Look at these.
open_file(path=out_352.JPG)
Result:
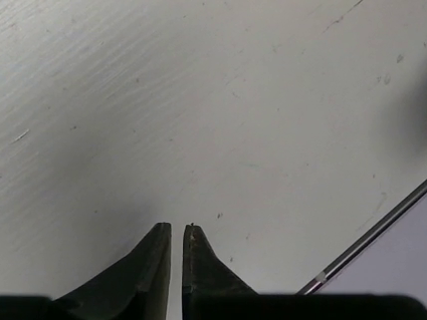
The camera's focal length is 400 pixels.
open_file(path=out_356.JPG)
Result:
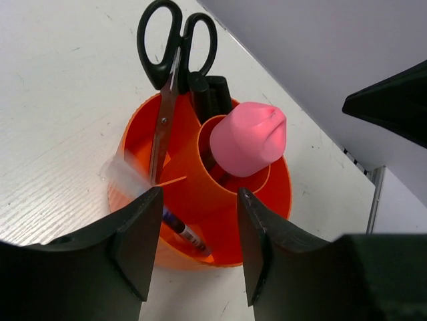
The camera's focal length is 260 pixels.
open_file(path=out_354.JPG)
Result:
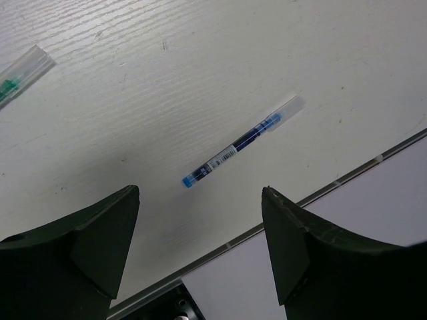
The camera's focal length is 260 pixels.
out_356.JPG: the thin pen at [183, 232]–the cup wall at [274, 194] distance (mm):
97
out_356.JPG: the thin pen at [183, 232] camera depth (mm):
195
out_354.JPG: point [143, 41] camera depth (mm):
203
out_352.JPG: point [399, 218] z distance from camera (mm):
318
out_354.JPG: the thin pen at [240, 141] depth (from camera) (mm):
250
